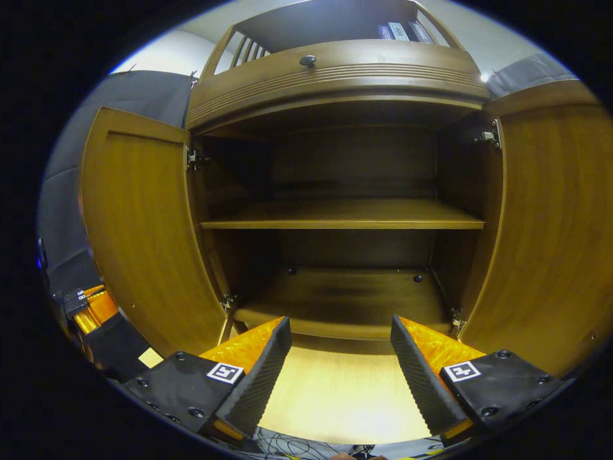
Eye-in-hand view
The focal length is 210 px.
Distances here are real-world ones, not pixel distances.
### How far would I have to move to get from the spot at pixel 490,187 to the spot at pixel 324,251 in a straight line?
Approximately 54.1 cm

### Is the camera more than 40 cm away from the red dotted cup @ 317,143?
No red dotted cup visible

